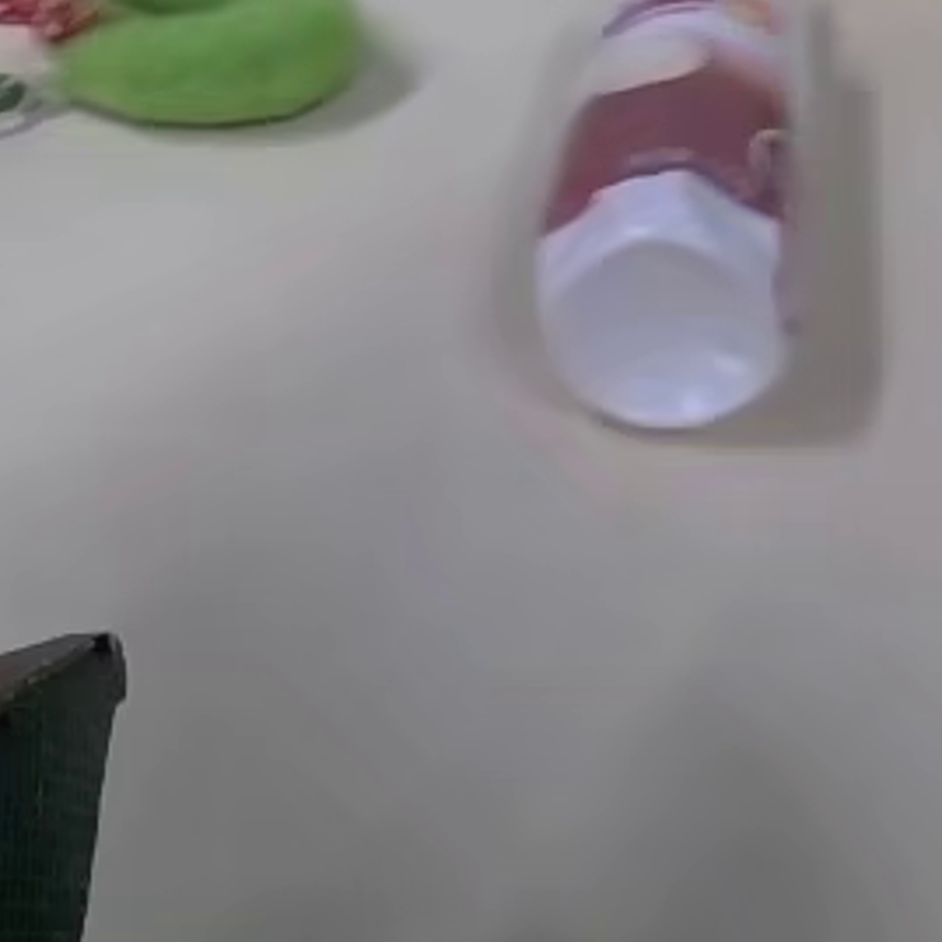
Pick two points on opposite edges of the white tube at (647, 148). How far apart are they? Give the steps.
Actual size ~ 3.3 cm
Endpoints: (563, 143), (797, 159)
Size in the image = sqrt((797 - 563)**2 + (159 - 143)**2) = 235 px
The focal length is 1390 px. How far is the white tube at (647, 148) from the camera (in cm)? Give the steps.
Depth = focal length * actual size / size in the image = 1390 * 3.3 / 235 = 19.5 cm
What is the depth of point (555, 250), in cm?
18.5
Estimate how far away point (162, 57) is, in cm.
25.1
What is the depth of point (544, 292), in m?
0.19
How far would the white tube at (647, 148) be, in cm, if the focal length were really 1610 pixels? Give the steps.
Depth = focal length * actual size / size in the image = 1610 * 3.3 / 235 = 22.6 cm
